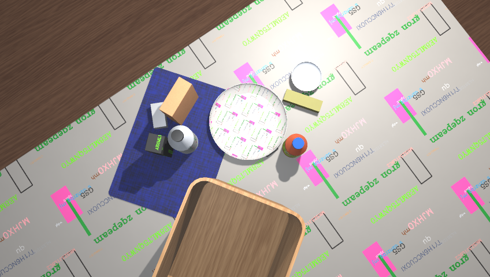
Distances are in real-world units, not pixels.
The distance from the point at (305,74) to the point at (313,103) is 9 centimetres.
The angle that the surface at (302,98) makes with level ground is 0 deg.
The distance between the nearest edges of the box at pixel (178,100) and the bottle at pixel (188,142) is 2 centimetres.
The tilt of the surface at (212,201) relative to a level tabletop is 0 deg.
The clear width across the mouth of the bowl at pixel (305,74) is 9 centimetres.
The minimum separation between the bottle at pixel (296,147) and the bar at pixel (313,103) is 9 centimetres.
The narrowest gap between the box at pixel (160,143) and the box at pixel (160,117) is 3 centimetres.
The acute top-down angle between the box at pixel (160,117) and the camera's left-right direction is 81 deg.
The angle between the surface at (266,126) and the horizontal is 0 deg.
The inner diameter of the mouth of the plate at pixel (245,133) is 22 centimetres.
